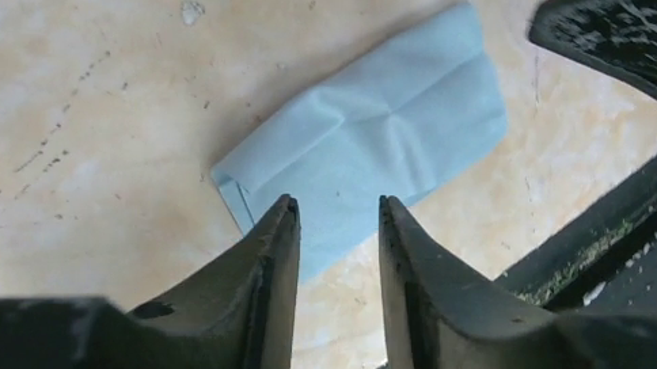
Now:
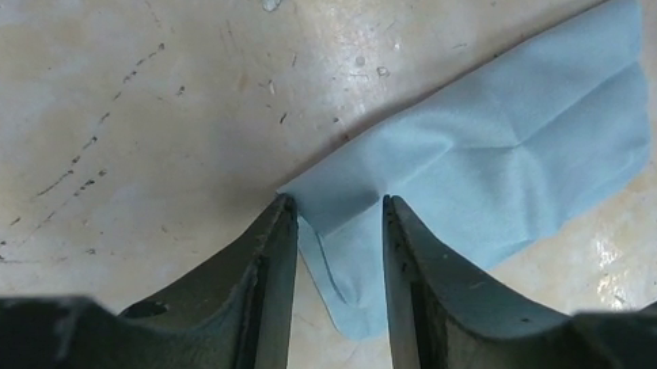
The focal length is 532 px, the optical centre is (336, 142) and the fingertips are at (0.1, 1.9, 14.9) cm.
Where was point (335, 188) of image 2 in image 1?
[256, 158]
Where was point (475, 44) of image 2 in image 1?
[352, 42]
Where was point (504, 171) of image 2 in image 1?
[385, 137]
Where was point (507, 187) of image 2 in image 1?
[390, 150]
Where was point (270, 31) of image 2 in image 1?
[191, 40]
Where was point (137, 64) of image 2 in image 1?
[90, 67]
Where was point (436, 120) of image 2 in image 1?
[328, 100]
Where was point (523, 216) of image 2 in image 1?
[407, 174]
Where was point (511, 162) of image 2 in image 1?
[388, 127]
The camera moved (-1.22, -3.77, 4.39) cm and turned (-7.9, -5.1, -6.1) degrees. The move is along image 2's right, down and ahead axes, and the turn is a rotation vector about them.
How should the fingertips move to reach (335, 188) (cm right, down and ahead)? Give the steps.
Same point in image 1: (256, 158)
Lens distortion: small
Without the rotation = (256, 158) rotated by (7.9, 5.1, 6.1) degrees = (306, 79)
Shift in y = 79 - 188 = -109 px
Pixels from centre = 79 - 142 = -63 px
Depth = (focal length × move down - pixels from centre × move ahead) / shift = (532 × (-3.77) - (-63) × 4.39) / (-109) = (-2005.64 - (-276.57)) / (-109) = -1729.07 / (-109) = 15.9 cm
Right of the camera = (x - centre x) × depth / focal length = (335 - 336) × 15.9 / 532 = 0.0 cm
Down from the camera = (y - centre y) × depth / focal length = (188 - 142) × 15.9 / 532 = 1.4 cm
From the fingertips = (right, down, depth) - fingertips = (0.0, 1.4, 15.9) - (0.1, 1.9, 14.9) = (-0.1, -0.5, 1.0) cm
Would closing now pinch that exact spot? maybe
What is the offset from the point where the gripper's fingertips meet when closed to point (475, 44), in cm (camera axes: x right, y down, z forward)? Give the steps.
Same point in image 1: (352, 42)
Lens distortion: small
Without the rotation = (352, 42) rotated by (7.9, 5.1, 6.1) degrees = (416, -32)
Shift in y = -32 - 44 = -76 px
Pixels from centre = -32 - 142 = -174 px
Depth = (focal length × move down - pixels from centre × move ahead) / shift = (532 × (-3.77) - (-174) × 4.39) / (-76) = (-2005.64 - (-763.86)) / (-76) = -1241.78 / (-76) = 16.3 cm
Right of the camera = (x - centre x) × depth / focal length = (475 - 336) × 16.3 / 532 = 4.3 cm
Down from the camera = (y - centre y) × depth / focal length = (44 - 142) × 16.3 / 532 = -3.0 cm
From the fingertips = (right, down, depth) - fingertips = (4.3, -3.0, 16.3) - (0.1, 1.9, 14.9) = (4.2, -4.9, 1.4) cm
Would closing now pinch that exact spot? no
